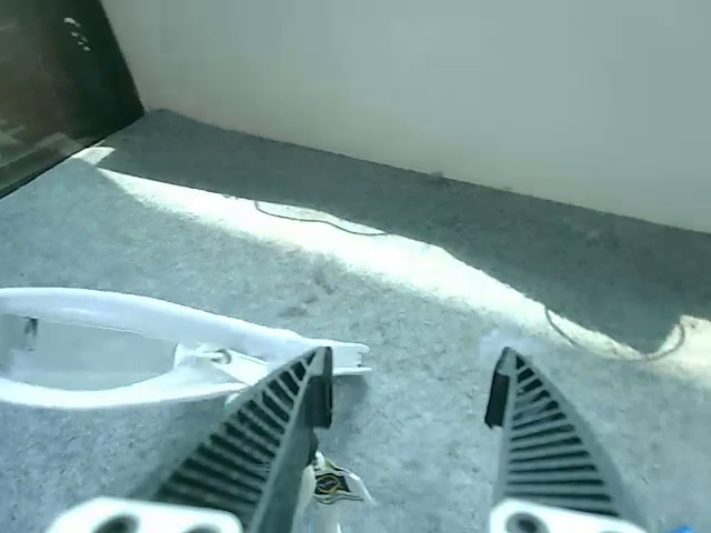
the surface at (162, 444) vs the surface at (533, 157) farther - the surface at (533, 157)
depth reading for the surface at (423, 472) - 30.0 centimetres
the surface at (101, 429) depth from viewpoint - 34.7 centimetres
greater camera distance (the surface at (624, 361), the surface at (521, 386)) - the surface at (624, 361)
the surface at (572, 431) distance from lens - 9.4 centimetres
3D dist the surface at (423, 472) to the surface at (624, 361) - 15.6 centimetres
